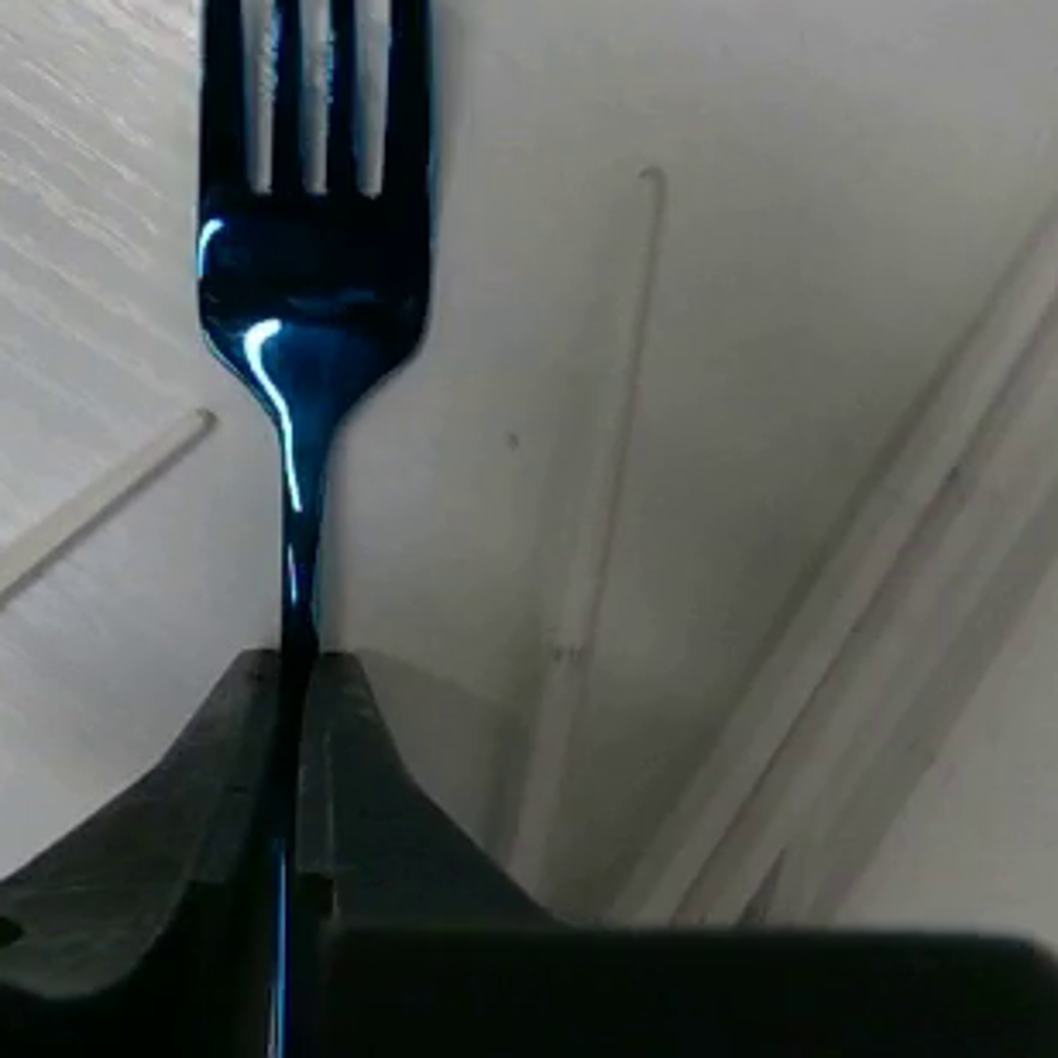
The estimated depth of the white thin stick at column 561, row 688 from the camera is 15 cm.
